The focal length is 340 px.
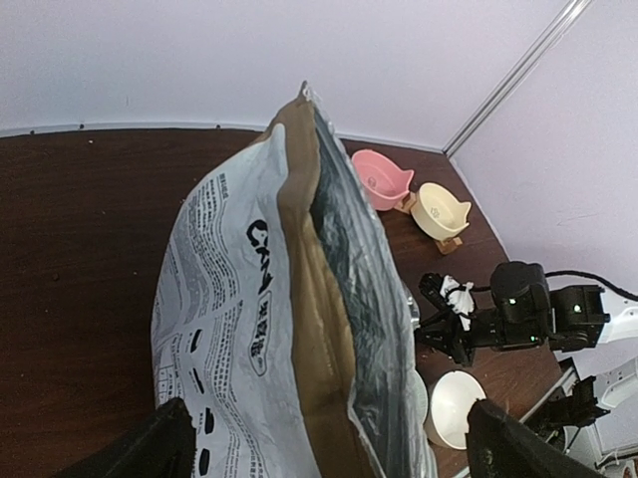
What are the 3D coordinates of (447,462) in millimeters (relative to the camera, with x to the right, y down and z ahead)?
(183, 327, 421)

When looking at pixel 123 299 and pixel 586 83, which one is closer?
pixel 123 299

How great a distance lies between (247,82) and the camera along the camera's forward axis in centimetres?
56.2

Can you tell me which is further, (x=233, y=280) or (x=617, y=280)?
(x=617, y=280)

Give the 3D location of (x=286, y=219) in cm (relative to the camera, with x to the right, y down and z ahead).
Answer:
(-2.0, -1.4, 16.2)

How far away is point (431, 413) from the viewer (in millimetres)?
390

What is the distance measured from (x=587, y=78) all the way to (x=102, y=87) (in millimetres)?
1045

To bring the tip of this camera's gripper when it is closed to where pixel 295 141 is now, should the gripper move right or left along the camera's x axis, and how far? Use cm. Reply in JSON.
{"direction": "left", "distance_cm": 1.9}

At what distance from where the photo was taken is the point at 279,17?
468 millimetres

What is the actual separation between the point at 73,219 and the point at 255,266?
378 millimetres

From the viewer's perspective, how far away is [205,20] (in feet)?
1.398

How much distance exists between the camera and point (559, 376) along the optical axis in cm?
64.5

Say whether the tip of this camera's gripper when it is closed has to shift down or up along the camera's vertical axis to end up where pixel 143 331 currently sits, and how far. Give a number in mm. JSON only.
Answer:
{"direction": "down", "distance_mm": 46}

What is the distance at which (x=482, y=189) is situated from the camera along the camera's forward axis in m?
0.904

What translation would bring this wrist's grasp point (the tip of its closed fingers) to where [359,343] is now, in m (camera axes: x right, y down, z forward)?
(0.012, -0.013, 0.045)

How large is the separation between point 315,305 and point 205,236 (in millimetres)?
114

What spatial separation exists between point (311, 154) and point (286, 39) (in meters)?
0.474

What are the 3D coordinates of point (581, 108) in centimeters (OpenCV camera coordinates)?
(62.7, -34.8, 61.4)

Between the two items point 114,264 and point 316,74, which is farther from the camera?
point 316,74

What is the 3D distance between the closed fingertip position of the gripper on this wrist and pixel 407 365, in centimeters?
4.3

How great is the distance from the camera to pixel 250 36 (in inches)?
19.03

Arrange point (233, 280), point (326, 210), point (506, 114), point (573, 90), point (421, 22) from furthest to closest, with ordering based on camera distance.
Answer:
1. point (506, 114)
2. point (573, 90)
3. point (421, 22)
4. point (233, 280)
5. point (326, 210)

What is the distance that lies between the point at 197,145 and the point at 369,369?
21.19 inches

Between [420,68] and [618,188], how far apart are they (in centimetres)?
54.6

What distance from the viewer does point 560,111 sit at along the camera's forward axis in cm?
66.4

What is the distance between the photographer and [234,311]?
19.1 cm

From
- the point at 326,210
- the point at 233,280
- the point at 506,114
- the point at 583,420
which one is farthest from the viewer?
the point at 506,114
